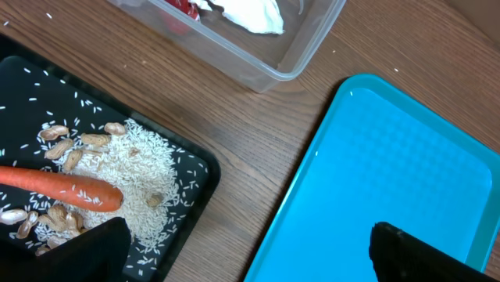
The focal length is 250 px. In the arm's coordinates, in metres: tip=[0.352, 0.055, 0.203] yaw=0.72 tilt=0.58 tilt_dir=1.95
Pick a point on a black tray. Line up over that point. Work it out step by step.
Black tray: at (18, 58)
Where the gripper would land: (212, 186)
Offset right in the image ≈ -0.208 m
Offset up in the image ≈ 0.134 m
Image right, in the arm's axes = (cos(yaw), sin(yaw)) = (cos(0.72), sin(0.72)) = (0.752, 0.659)
Image up, in the arm's axes = (-sin(yaw), cos(yaw)) = (-0.659, 0.752)
Move = offset right × image right + offset up × image up = -0.208 × (0.752, 0.659) + 0.134 × (-0.659, 0.752) = (-0.245, -0.036) m
Target = tip + move = (0.352, 0.055) + (-0.245, -0.036) = (0.107, 0.019) m
Length of the move = √((-0.245)² + (-0.036)²) = 0.248 m
Already lined up (within 0.02 m)? 0.248 ≥ 0.02, so no
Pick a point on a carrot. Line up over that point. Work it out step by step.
Carrot: at (66, 188)
Where the gripper would land: (212, 186)
Offset right in the image ≈ -0.145 m
Offset up in the image ≈ -0.002 m
Image right, in the arm's axes = (cos(yaw), sin(yaw)) = (cos(0.72), sin(0.72)) = (0.752, 0.659)
Image up, in the arm's axes = (-sin(yaw), cos(yaw)) = (-0.659, 0.752)
Move = offset right × image right + offset up × image up = -0.145 × (0.752, 0.659) + (-0.002) × (-0.659, 0.752) = (-0.108, -0.097) m
Target = tip + move = (0.352, 0.055) + (-0.108, -0.097) = (0.244, -0.042) m
Length of the move = √((-0.108)² + (-0.097)²) = 0.145 m
Already lined up (within 0.02 m)? 0.145 ≥ 0.02, so no
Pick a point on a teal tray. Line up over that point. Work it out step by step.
Teal tray: at (394, 168)
Where the gripper would land: (212, 186)
Offset right in the image ≈ 0.250 m
Offset up in the image ≈ 0.020 m
Image right, in the arm's axes = (cos(yaw), sin(yaw)) = (cos(0.72), sin(0.72)) = (0.752, 0.659)
Image up, in the arm's axes = (-sin(yaw), cos(yaw)) = (-0.659, 0.752)
Move = offset right × image right + offset up × image up = 0.250 × (0.752, 0.659) + 0.020 × (-0.659, 0.752) = (0.175, 0.180) m
Target = tip + move = (0.352, 0.055) + (0.175, 0.180) = (0.527, 0.235) m
Length of the move = √(0.175² + 0.180²) = 0.251 m
Already lined up (within 0.02 m)? 0.251 ≥ 0.02, so no
